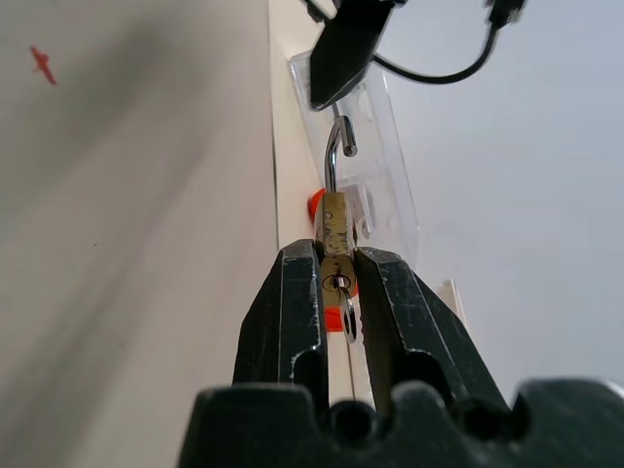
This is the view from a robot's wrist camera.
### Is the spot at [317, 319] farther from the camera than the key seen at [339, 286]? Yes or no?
No.

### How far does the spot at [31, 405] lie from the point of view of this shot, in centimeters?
13.1

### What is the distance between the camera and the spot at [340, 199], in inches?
4.6

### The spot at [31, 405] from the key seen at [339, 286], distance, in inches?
4.6

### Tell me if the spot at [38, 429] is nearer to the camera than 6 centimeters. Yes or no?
No.

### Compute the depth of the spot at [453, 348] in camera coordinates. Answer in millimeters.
63

